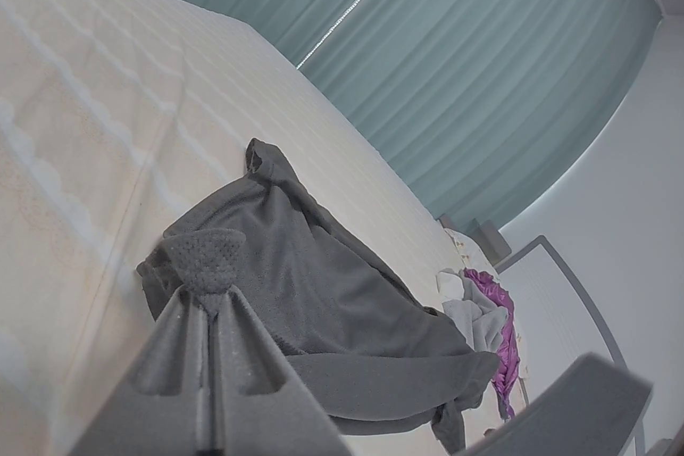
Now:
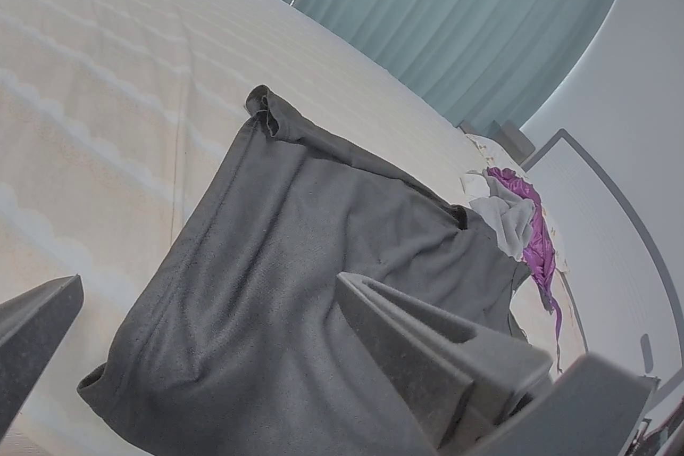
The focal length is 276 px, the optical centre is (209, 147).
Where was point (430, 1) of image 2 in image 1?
[432, 92]
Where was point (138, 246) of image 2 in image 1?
[45, 311]
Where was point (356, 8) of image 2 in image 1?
[360, 86]
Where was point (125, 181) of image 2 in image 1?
[55, 222]
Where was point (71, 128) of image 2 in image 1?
[14, 139]
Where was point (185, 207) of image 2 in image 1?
[120, 273]
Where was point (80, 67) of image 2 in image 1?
[53, 73]
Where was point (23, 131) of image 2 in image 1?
out of view
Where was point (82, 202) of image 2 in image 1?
out of view
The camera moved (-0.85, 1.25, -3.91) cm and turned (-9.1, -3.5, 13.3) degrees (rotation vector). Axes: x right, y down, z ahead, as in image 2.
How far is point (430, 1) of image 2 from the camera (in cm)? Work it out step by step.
In image 1: (432, 92)
Lens distortion: too large to triangulate
Depth: about 113.0 cm
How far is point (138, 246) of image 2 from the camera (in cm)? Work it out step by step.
In image 1: (45, 311)
Lens distortion: too large to triangulate
Depth: about 16.1 cm
